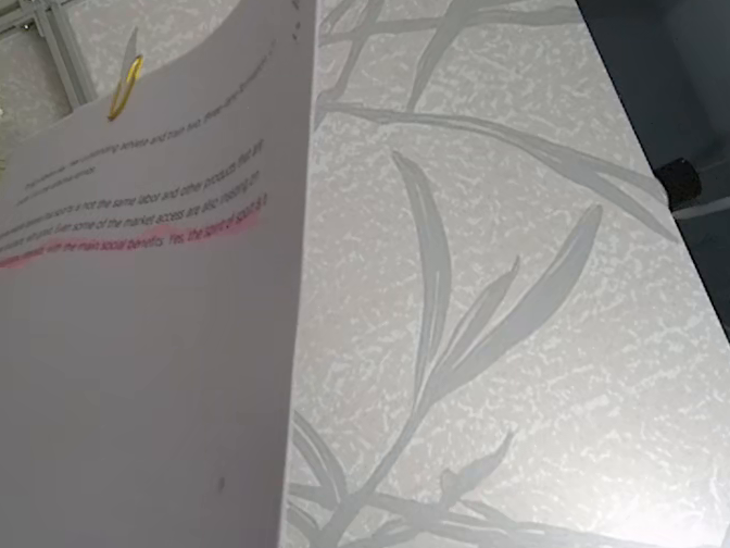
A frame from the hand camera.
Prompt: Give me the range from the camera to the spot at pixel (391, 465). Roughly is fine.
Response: 85 centimetres

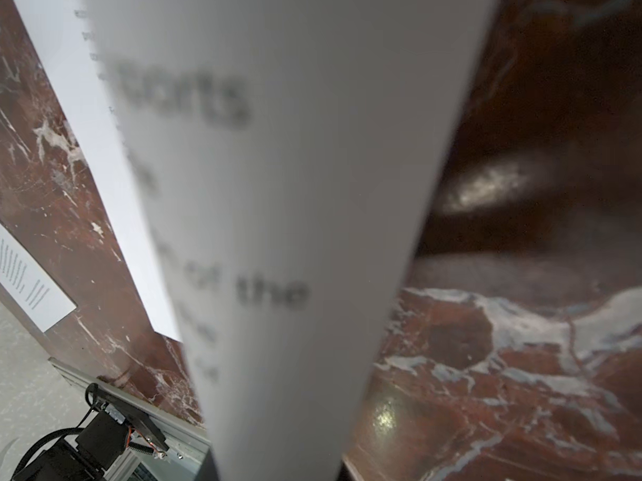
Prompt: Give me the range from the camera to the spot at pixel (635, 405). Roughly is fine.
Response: 10 centimetres

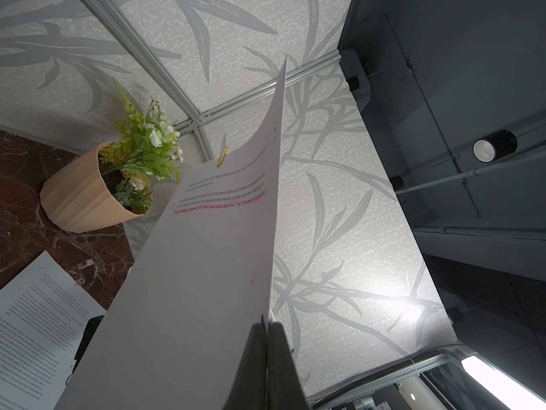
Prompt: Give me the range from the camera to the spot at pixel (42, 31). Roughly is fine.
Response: 41 centimetres

